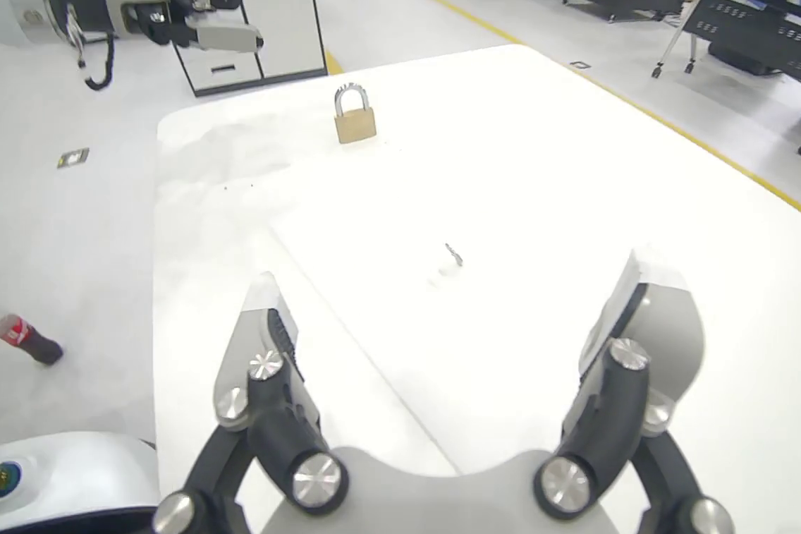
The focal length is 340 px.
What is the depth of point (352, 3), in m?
3.067
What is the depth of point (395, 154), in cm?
38.0
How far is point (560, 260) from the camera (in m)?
0.284
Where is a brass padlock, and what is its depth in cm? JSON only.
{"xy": [355, 125], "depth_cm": 38.6}
